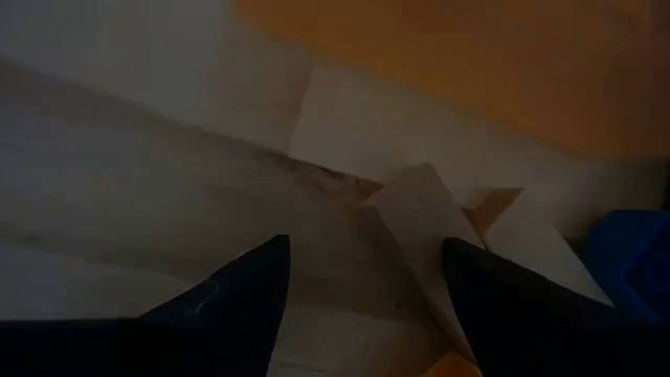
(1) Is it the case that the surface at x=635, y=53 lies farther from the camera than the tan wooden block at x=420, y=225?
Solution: Yes.
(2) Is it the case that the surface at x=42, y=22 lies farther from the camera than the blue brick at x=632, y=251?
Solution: No.
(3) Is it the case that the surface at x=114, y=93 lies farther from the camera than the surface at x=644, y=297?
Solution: No.
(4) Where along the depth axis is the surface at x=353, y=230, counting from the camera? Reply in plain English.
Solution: Roughly 0.112 m.
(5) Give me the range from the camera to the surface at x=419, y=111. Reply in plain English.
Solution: 0.118 m.
